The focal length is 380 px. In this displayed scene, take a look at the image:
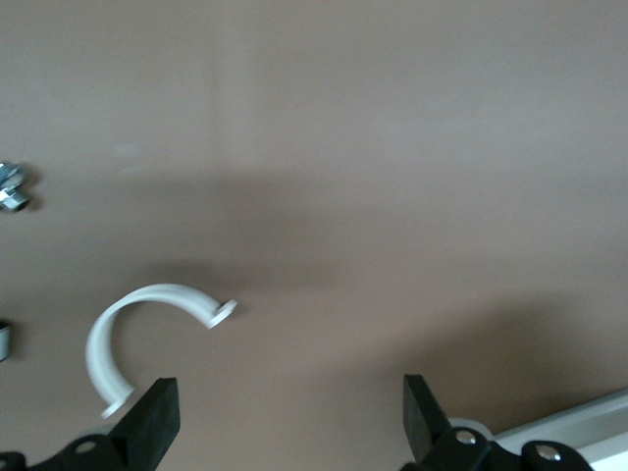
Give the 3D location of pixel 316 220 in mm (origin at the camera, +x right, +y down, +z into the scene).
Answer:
(-1, -21, 404)

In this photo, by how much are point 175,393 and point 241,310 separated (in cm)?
28.4

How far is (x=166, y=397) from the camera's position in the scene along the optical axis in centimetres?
13.6

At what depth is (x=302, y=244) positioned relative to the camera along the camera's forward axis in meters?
0.41

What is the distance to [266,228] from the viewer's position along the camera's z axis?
0.41m

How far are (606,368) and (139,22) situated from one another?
0.63 m

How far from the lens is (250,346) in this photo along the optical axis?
43.9 cm

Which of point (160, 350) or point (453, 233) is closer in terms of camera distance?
point (453, 233)

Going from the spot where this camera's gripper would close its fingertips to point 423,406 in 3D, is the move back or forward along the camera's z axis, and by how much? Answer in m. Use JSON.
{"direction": "back", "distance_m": 0.042}

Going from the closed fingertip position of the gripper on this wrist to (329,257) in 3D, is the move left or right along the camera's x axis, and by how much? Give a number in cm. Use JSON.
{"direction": "right", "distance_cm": 2.4}

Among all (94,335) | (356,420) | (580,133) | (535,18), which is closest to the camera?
(535,18)

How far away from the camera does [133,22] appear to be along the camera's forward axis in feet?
1.18

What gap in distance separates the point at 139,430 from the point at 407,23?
0.39m

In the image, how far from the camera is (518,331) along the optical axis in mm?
435

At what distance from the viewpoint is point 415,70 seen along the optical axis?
14.54 inches

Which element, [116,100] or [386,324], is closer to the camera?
[116,100]

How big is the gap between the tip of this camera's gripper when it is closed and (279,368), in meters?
0.30

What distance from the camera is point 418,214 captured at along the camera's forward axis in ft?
1.32

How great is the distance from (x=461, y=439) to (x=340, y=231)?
1.021 feet

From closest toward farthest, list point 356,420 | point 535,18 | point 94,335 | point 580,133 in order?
point 535,18
point 580,133
point 94,335
point 356,420

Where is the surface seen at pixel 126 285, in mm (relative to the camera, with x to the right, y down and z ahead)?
(-213, 50, 421)

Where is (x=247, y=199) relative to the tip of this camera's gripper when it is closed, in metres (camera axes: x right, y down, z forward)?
(-0.062, -0.104, 0.235)

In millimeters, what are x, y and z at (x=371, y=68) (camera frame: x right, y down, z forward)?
(53, -167, 369)

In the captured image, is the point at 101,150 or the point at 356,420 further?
the point at 356,420

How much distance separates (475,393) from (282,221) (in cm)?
31.1

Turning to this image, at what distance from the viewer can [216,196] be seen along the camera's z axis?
398 millimetres

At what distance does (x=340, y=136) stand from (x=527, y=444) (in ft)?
1.07
